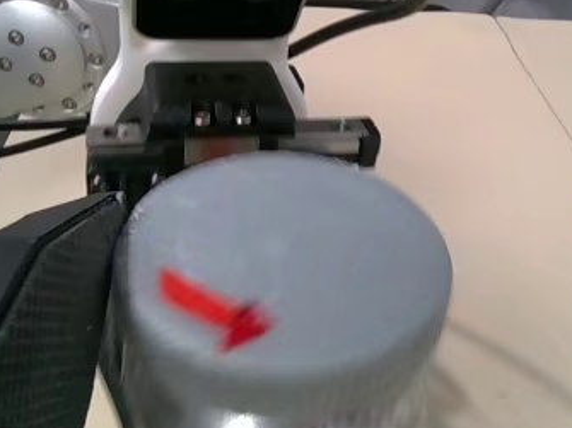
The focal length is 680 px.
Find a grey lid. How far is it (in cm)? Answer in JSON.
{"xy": [303, 237], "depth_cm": 9.4}
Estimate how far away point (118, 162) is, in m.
0.145
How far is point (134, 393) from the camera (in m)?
0.088
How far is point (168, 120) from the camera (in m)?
0.147
